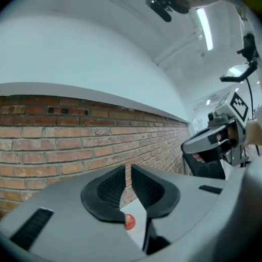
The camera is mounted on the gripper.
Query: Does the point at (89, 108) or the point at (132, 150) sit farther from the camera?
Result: That's the point at (132, 150).
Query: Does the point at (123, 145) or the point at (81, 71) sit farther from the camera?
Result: That's the point at (123, 145).
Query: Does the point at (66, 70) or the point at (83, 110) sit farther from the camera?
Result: That's the point at (83, 110).
